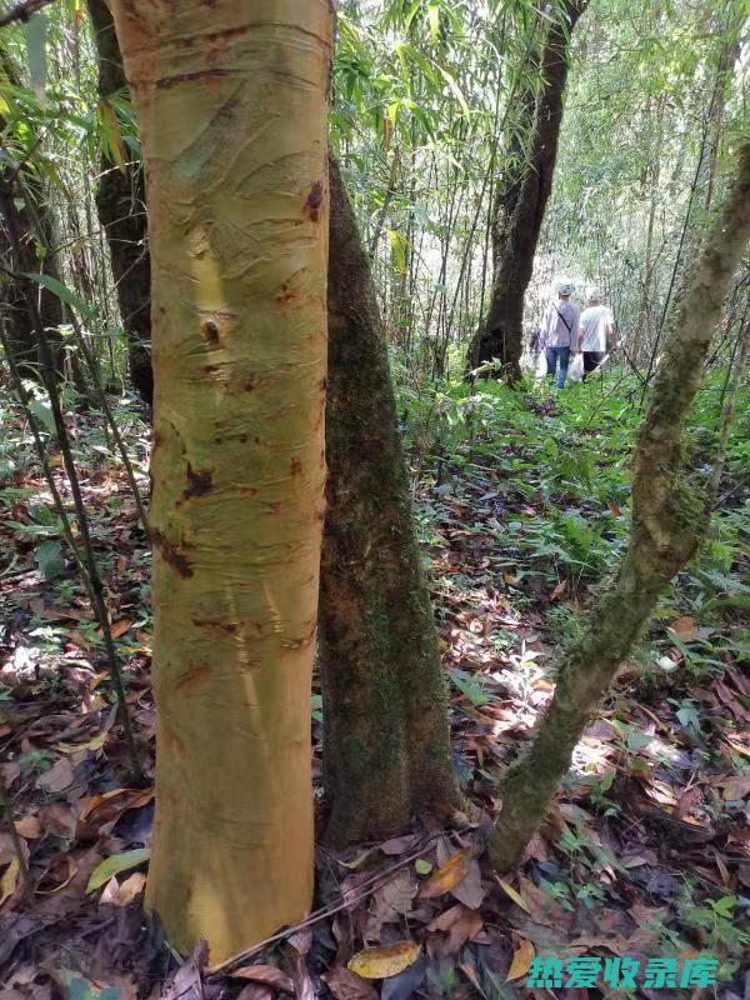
- what is distance of the moss-covered tree trunk seen at (370, 578) to the camera
Measure in m. Leave out the unit.
= 2.04
- Which of point (295, 680) and the green leaf seen at (36, 53) is at the front, depth-wise?
= green leaf seen at (36, 53)
- Which has the larger distance to the camera, point (181, 669) or point (381, 583)?
= point (381, 583)
- Find the distance between point (350, 290) and the camera. Measure in m. Leave out the unit.
= 1.87
- The moss-covered tree trunk seen at (370, 578) to the green leaf seen at (36, 53), how far? Measure in m. Leave out the unit.
= 1.24
